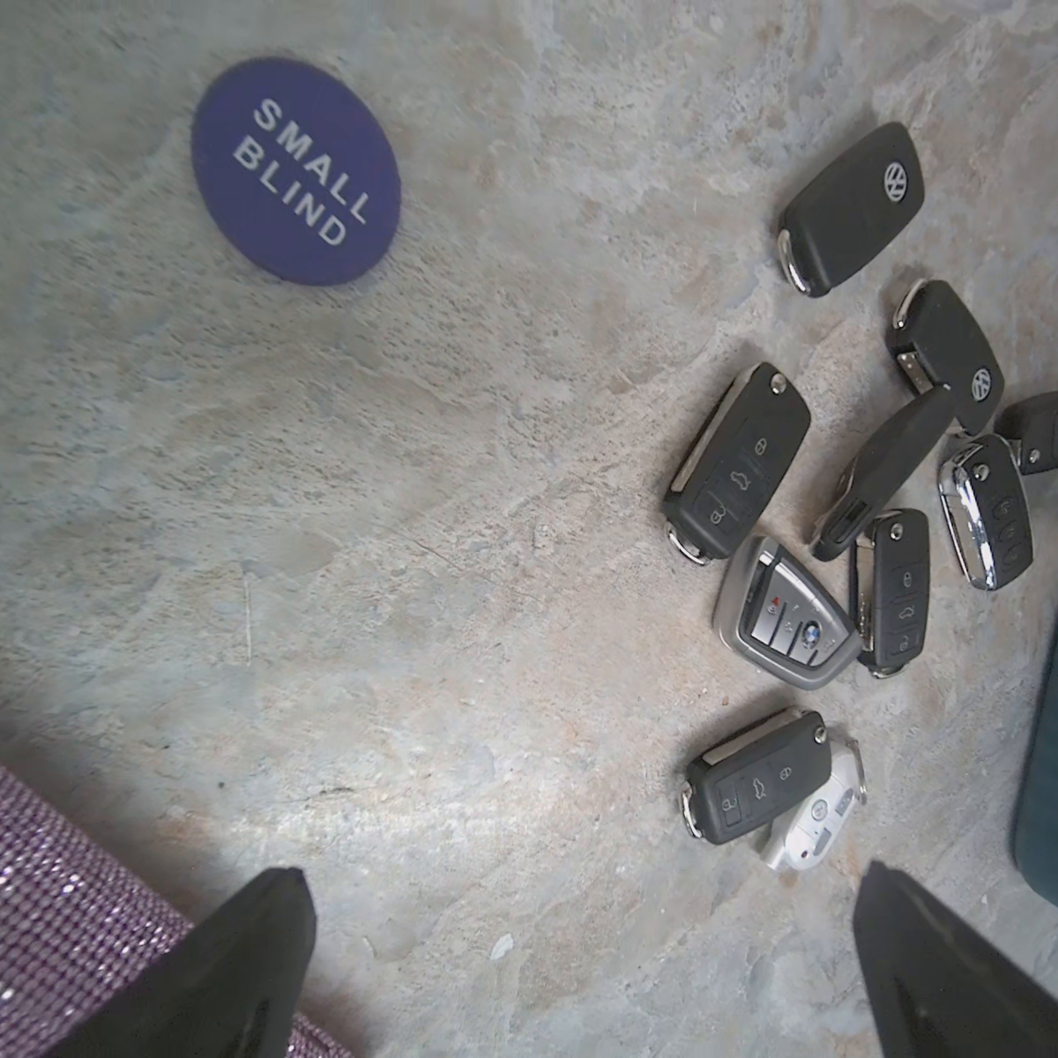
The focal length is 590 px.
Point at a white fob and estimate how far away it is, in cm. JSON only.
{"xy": [805, 831], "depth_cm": 24.8}
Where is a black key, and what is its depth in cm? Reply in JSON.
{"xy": [858, 204], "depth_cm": 20.7}
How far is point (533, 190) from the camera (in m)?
0.173
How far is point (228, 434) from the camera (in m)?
0.148
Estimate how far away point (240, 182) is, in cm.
14.1
